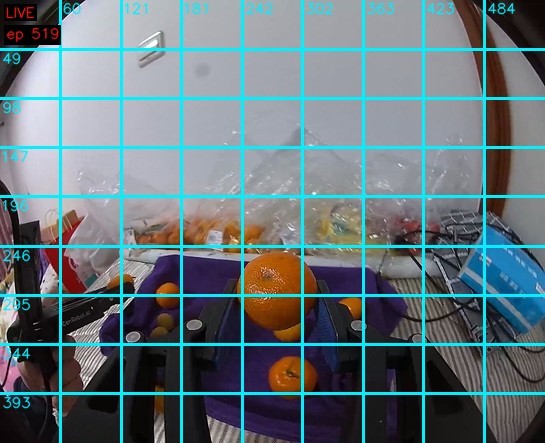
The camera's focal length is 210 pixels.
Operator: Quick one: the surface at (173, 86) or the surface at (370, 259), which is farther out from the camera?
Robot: surface at (173, 86)
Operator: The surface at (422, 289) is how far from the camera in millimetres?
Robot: 244
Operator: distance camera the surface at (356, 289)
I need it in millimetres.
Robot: 248
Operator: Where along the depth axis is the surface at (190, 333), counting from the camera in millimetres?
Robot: 70
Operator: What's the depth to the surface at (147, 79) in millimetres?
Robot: 341
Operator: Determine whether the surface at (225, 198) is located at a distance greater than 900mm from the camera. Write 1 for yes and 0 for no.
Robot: 0
